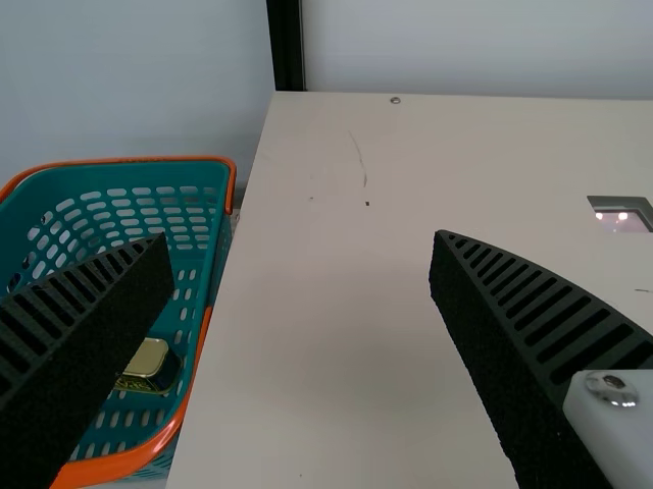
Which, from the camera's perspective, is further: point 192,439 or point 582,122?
point 582,122

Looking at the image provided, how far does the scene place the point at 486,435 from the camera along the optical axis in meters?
0.26

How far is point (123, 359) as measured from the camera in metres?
0.10

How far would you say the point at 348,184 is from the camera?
0.43 meters

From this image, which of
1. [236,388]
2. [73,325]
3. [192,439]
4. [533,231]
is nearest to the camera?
[73,325]

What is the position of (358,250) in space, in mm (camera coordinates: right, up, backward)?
(30, -11, -368)

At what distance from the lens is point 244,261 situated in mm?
361

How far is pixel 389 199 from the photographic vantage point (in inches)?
16.27

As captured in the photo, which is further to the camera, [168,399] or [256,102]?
[256,102]

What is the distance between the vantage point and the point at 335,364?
29.6 cm

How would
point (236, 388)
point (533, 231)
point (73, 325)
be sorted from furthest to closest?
point (533, 231) > point (236, 388) > point (73, 325)

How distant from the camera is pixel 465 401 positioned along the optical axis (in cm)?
27.8

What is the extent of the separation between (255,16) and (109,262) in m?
0.53

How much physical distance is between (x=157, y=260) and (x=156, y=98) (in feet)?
1.99

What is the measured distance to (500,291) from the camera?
0.307ft

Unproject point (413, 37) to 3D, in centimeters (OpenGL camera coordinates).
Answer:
(11.8, 27.4, -53.8)

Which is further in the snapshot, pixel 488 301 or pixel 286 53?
pixel 286 53

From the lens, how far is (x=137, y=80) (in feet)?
2.00

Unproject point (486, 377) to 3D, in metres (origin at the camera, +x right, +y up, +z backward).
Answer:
(0.038, -0.033, -0.093)

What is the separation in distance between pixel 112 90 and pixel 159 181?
0.20m

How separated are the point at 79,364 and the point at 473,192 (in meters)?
0.40

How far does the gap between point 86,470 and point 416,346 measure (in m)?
0.25

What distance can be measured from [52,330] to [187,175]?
0.49 meters
